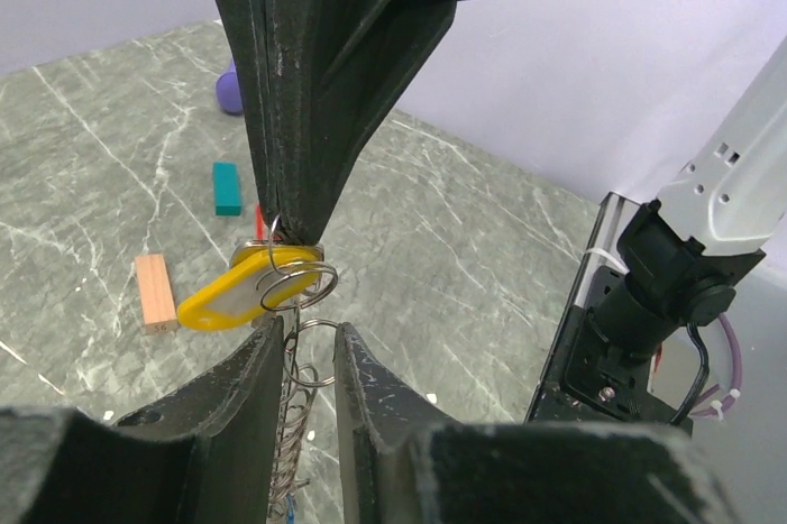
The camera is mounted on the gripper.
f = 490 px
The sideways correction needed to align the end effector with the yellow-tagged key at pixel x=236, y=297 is 2.0cm left.
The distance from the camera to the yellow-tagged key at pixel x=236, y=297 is 13.4cm.
